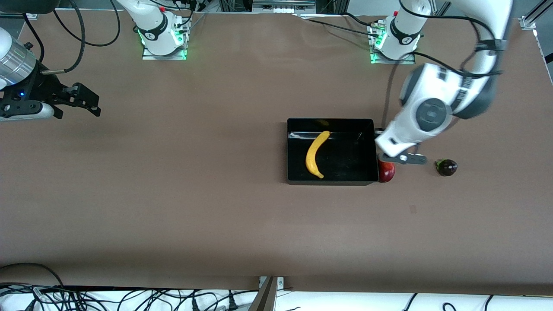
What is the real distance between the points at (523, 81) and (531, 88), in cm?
4.2
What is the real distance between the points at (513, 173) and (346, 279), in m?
0.771
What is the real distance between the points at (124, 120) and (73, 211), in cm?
39.3
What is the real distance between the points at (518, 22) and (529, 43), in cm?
12.5
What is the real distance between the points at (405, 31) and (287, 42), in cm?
48.8
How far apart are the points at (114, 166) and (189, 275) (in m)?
0.518
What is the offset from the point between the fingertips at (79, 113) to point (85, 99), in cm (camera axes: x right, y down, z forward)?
6.6, -1.9, -7.7
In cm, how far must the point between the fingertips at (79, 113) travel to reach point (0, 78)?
20.6
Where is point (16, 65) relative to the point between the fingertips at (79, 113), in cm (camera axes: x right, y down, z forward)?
3.1, -5.3, -19.9
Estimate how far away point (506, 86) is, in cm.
121.6
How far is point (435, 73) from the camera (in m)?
0.612
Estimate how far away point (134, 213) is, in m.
1.039
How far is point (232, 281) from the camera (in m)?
0.965
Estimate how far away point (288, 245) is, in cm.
100.5
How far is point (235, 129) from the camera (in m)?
1.151
